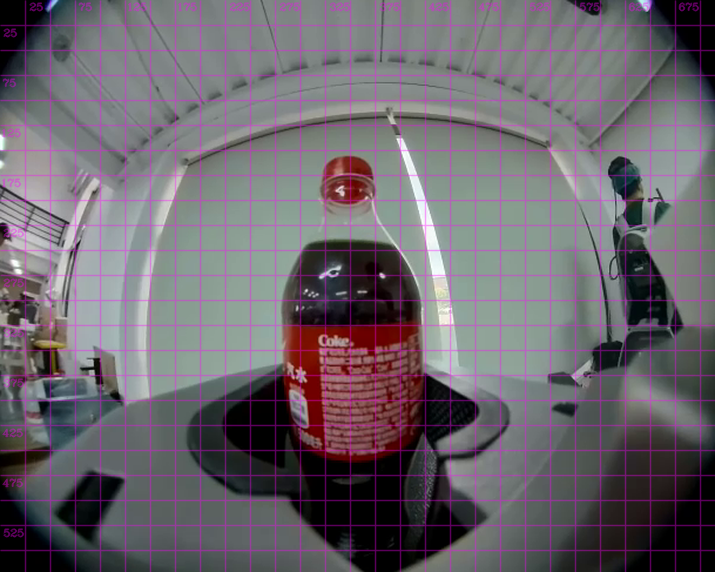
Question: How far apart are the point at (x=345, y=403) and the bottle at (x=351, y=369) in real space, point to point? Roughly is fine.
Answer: 18 millimeters.

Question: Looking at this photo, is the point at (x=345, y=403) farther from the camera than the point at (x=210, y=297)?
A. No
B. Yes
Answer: A. No

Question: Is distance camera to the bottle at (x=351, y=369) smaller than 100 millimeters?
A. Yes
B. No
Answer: A. Yes

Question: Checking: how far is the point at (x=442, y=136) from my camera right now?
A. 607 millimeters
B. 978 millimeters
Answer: B. 978 millimeters

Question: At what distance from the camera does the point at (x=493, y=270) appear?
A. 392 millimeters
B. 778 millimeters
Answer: B. 778 millimeters

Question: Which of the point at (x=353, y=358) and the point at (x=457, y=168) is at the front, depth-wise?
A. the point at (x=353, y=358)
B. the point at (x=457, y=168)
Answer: A. the point at (x=353, y=358)

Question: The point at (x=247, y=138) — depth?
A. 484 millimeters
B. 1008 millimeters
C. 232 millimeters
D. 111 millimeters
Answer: B. 1008 millimeters

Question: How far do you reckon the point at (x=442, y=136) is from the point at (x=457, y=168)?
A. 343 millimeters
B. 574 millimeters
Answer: A. 343 millimeters

